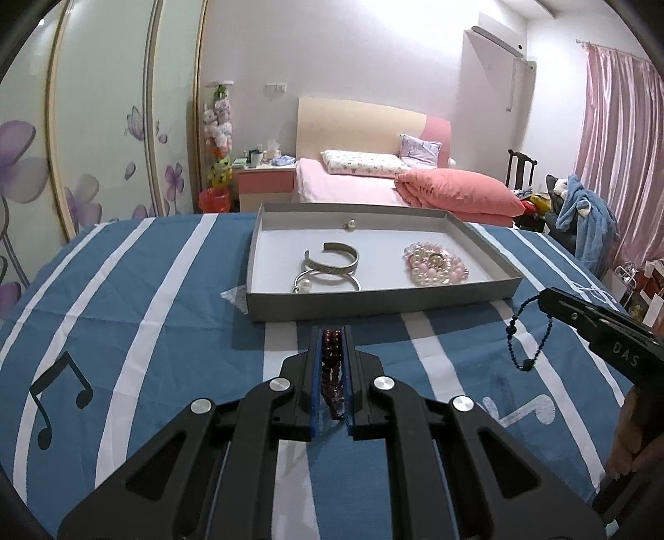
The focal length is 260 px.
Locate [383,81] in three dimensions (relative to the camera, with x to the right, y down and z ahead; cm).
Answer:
(45.6, -165.9, 178.6)

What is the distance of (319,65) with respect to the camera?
64.38 inches

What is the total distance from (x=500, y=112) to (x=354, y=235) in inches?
119.97

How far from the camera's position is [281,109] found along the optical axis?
1.813 m

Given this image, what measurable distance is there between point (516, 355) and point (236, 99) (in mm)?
2322

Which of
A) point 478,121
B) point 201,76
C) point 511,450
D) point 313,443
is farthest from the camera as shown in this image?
point 478,121

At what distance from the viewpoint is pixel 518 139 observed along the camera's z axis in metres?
2.198

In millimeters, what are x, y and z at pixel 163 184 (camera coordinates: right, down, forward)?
(-1057, -533, 1292)

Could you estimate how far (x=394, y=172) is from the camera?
5.898 feet

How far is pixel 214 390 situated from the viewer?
159 mm

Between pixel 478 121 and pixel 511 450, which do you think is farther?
pixel 478 121

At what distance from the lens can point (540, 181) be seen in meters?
2.032

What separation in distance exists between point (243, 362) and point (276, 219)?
238 mm

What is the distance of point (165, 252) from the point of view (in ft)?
0.976

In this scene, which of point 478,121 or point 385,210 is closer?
point 385,210

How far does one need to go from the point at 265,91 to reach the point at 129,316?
216.0cm

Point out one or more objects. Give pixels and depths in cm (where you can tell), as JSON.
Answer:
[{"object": "dark red bead bracelet", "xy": [332, 366]}, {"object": "dark blue bead bracelet", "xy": [525, 337]}, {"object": "grey shallow box", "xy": [374, 305], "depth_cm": 22.9}, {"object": "small ring", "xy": [350, 224]}, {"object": "bedside table", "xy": [266, 179], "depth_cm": 182.0}, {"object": "flowered wardrobe", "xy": [83, 125]}]

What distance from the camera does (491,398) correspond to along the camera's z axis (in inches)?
6.50
